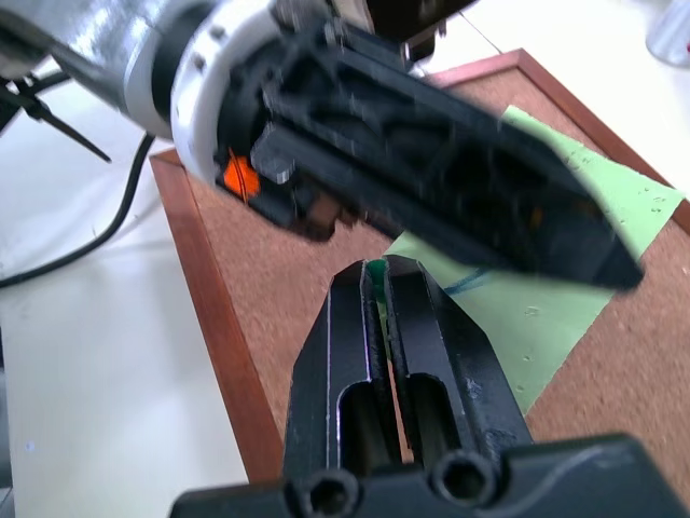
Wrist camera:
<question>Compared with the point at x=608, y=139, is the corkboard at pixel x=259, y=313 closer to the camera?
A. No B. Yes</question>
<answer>B. Yes</answer>
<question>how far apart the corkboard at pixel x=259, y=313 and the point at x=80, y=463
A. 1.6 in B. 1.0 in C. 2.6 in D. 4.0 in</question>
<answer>D. 4.0 in</answer>
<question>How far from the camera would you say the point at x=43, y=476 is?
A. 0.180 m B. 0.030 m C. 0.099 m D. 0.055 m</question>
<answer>A. 0.180 m</answer>
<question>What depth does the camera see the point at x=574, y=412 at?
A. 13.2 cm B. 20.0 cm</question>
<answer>B. 20.0 cm</answer>
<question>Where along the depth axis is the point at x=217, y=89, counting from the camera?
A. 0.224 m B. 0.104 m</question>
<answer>B. 0.104 m</answer>
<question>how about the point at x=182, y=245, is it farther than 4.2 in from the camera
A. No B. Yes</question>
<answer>B. Yes</answer>
